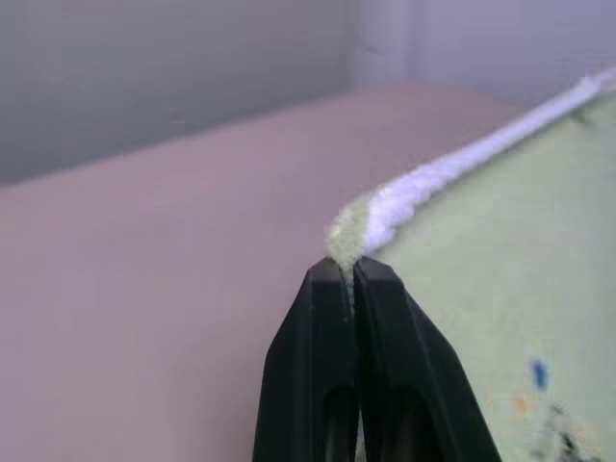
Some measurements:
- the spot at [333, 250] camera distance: 98 mm
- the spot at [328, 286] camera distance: 78 mm
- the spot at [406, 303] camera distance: 73 mm
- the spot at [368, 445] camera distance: 66 mm
